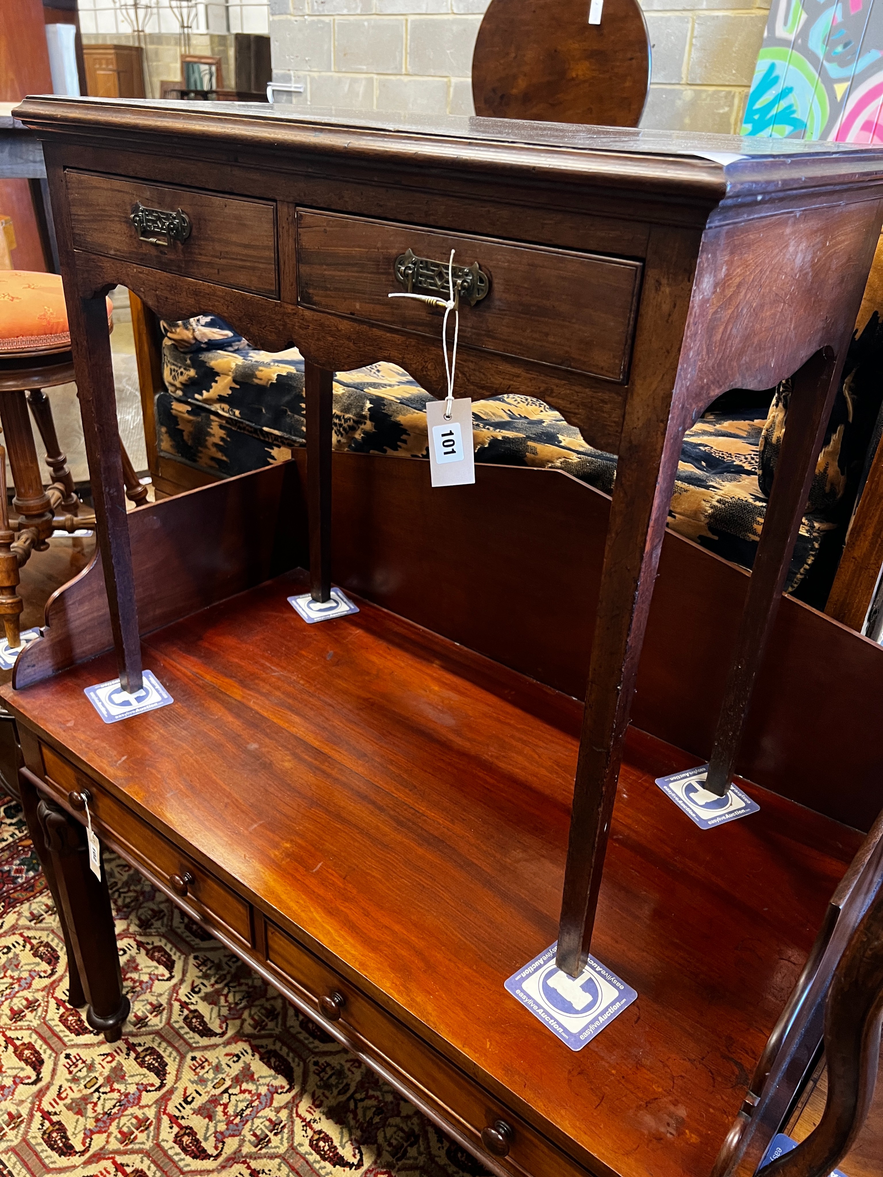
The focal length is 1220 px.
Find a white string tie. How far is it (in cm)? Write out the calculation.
Position in the image: (444, 328)
Edge pixels: (450, 419), (451, 250)
Size in pixels = sqrt((451 - 450)^2 + (419 - 250)^2) = 169 px
True size ≈ 14.1 cm
Depth = focal length * true size / size in pixels = 1220 * 14.1 / 169 = 101.8 cm
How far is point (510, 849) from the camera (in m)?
1.316
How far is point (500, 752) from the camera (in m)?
1.463
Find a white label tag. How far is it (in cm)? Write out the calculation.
Position in the image: (451, 443)
Edge pixels: (443, 400), (454, 485)
Size in pixels = sqrt((454 - 443)^2 + (485 - 400)^2) = 86 px
True size ≈ 7.8 cm
Depth = focal length * true size / size in pixels = 1220 * 7.8 / 86 = 110.7 cm
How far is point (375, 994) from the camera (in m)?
1.142
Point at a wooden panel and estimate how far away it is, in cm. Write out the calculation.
Position in the image: (513, 306)
Edge pixels: (299, 252), (633, 325)
Size in pixels = sqrt((633 - 299)^2 + (325 - 252)^2) = 342 px
True size ≈ 27.8 cm
Depth = focal length * true size / size in pixels = 1220 * 27.8 / 342 = 99.2 cm
